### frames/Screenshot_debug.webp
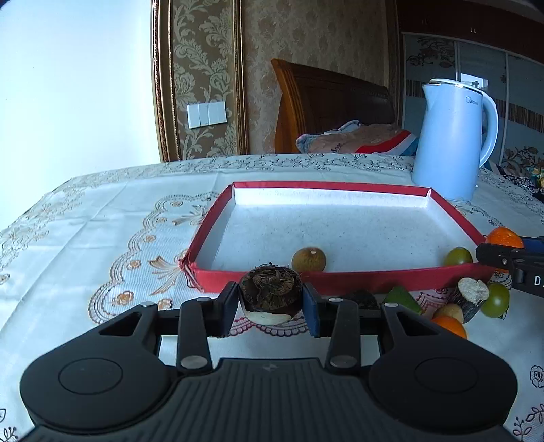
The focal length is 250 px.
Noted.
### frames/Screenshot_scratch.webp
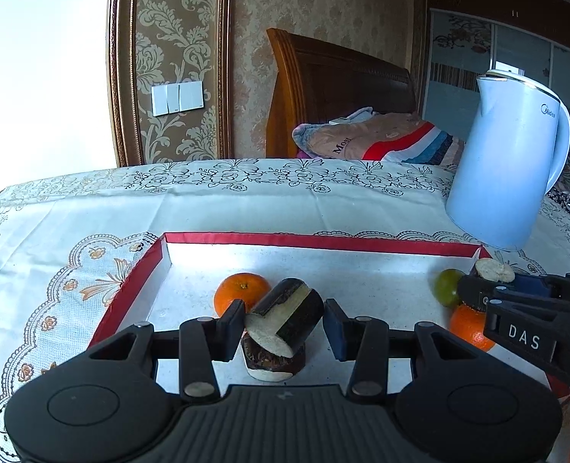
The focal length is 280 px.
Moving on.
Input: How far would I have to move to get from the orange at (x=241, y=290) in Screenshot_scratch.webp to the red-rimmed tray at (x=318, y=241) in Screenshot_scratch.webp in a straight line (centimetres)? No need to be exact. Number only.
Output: 9
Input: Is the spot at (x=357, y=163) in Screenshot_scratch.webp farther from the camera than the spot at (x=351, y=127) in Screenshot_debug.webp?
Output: No
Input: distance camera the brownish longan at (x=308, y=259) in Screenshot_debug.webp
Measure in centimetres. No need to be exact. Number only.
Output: 22
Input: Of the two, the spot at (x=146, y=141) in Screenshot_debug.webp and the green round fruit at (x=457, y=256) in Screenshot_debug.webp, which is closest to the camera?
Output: green round fruit at (x=457, y=256) in Screenshot_debug.webp
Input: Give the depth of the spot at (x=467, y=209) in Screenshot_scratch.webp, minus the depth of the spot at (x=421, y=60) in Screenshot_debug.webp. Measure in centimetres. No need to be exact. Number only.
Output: -218
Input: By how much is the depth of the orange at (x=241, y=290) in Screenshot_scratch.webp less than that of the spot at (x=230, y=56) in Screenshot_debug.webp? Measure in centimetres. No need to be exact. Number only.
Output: 68
